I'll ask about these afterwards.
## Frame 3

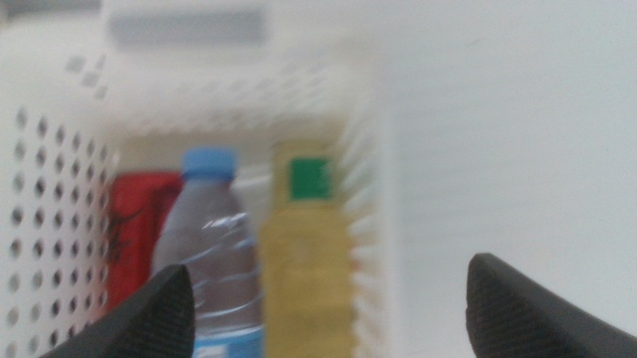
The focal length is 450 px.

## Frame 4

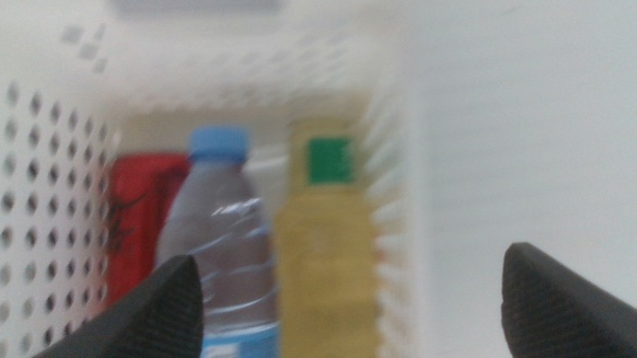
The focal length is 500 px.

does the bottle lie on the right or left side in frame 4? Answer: left
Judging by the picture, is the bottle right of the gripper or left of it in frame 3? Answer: left
